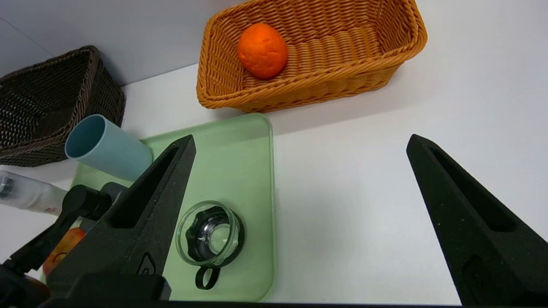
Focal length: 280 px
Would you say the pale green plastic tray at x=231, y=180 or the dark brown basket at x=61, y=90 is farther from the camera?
dark brown basket
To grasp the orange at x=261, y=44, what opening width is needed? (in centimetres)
7.7
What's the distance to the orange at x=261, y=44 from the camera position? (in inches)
15.5
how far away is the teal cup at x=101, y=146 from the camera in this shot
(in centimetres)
37.6
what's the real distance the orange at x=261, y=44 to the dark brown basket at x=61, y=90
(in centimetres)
46.7
